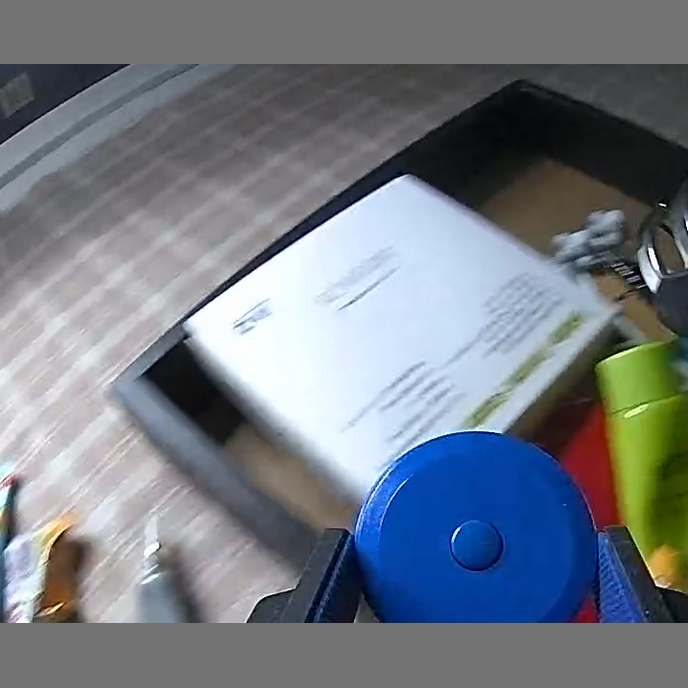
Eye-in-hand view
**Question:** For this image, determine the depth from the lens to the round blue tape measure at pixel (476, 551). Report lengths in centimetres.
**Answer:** Around 10.2 cm

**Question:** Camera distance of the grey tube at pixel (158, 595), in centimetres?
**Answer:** Around 21.2 cm

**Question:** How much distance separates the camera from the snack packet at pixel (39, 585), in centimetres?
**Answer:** Around 21.4 cm

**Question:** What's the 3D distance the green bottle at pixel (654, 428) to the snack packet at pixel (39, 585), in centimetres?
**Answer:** Around 25.2 cm

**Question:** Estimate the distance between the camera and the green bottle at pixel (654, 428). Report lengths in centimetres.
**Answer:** Around 17.0 cm

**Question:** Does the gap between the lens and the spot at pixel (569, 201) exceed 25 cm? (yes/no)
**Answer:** Yes

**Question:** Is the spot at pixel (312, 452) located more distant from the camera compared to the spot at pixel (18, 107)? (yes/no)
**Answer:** No

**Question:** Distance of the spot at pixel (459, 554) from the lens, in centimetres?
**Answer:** Around 10.2 cm

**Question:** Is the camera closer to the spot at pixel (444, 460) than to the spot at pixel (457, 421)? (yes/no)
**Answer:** Yes

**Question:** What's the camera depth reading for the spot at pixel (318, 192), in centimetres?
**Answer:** Around 36.6 cm

